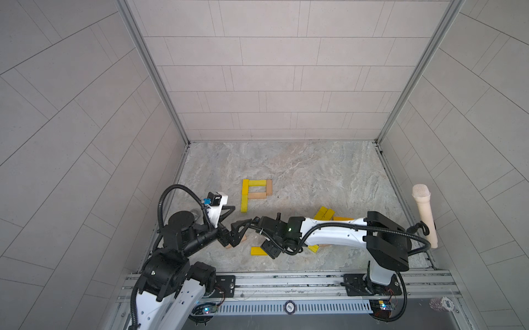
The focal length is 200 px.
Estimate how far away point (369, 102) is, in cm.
106.7
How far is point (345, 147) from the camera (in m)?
1.199
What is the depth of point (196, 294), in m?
0.602
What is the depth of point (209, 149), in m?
1.190
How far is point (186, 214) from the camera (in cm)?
48.9
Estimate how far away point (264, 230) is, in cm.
60.7
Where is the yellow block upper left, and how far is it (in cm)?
(245, 182), 102.5 cm
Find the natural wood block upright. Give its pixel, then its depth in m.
(253, 195), 0.986 m
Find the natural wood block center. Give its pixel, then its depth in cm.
(269, 181), 103.0 cm
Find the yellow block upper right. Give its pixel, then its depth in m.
(251, 182), 1.041 m
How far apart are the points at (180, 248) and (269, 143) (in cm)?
83.3
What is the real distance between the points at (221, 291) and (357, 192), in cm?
73.2
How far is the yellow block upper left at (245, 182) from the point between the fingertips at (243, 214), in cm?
39.8
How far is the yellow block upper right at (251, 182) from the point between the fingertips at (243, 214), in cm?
41.0
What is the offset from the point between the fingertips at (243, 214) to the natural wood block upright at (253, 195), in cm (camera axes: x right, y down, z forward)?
-0.6, 0.5, 35.2
